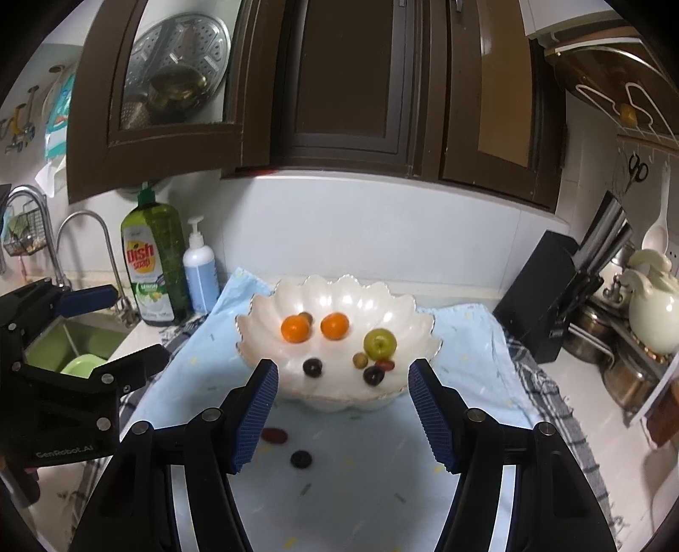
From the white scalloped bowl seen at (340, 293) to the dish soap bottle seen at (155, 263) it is 0.33 m.
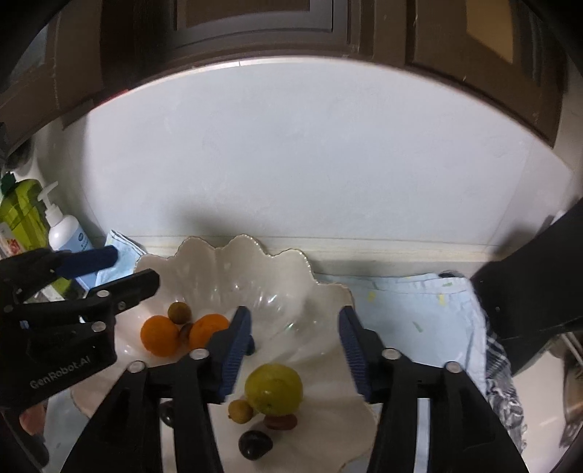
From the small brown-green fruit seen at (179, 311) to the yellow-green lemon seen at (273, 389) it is 0.14 m.
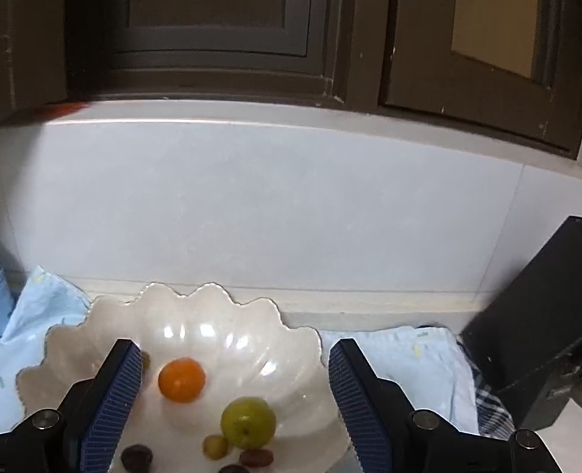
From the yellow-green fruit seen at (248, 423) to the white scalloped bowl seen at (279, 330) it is 0.11 m.
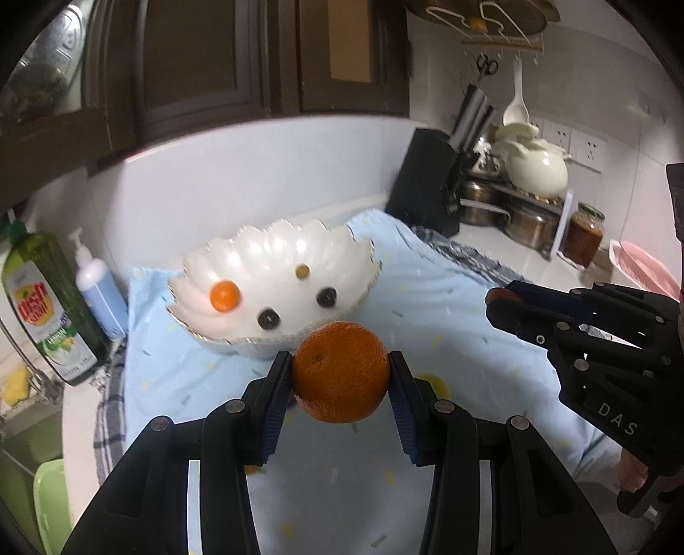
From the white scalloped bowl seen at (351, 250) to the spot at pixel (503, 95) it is 0.59 m.
